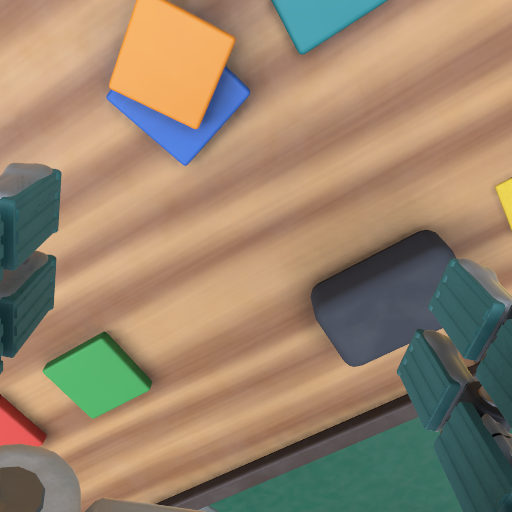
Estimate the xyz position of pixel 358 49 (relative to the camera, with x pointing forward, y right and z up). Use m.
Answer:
(0.353, 0.079, 0.158)

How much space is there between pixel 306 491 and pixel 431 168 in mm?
1644

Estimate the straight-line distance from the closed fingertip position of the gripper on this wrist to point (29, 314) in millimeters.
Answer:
65

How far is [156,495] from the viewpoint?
0.580 m

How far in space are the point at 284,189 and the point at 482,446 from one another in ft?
1.009

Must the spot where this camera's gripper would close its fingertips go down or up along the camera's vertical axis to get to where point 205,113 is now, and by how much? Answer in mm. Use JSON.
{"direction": "up", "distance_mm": 119}

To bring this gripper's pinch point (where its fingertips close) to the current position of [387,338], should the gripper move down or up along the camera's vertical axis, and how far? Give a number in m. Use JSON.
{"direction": "down", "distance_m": 0.065}

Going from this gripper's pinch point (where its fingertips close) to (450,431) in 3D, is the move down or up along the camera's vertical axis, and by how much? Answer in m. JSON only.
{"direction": "down", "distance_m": 0.040}

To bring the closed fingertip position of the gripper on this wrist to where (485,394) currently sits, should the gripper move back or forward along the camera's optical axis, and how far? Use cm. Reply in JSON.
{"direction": "back", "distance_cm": 1.9}

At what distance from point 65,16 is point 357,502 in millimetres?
1887

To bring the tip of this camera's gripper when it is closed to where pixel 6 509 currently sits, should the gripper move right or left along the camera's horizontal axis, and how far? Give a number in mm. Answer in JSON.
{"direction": "left", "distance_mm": 22}

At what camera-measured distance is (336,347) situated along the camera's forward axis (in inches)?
16.49

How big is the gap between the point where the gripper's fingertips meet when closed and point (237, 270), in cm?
28.9

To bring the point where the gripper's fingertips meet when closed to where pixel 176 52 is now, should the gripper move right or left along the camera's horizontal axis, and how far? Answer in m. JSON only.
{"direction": "left", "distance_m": 0.053}

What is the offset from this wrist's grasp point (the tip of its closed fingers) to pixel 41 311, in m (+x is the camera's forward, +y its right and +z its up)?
(-0.009, -0.062, -0.008)

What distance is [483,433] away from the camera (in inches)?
4.62

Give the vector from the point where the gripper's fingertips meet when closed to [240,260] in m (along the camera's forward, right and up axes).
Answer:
(0.284, -0.012, 0.004)

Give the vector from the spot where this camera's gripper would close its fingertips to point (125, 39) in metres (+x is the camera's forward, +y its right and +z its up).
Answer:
(0.167, -0.087, 0.157)

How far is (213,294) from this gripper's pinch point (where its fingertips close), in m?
0.304

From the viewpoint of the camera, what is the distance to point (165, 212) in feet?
1.345
